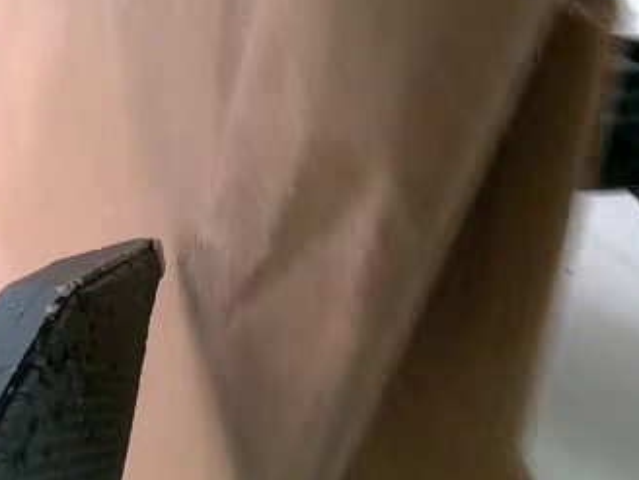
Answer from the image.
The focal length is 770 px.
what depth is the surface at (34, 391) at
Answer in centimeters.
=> ~6.7 cm
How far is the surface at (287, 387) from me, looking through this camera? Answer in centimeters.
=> ~8.5 cm
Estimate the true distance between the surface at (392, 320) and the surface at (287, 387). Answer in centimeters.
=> ~1.8 cm
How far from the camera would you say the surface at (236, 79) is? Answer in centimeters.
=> ~8.5 cm
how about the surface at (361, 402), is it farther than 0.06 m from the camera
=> Yep
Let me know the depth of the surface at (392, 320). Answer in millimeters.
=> ~73 mm
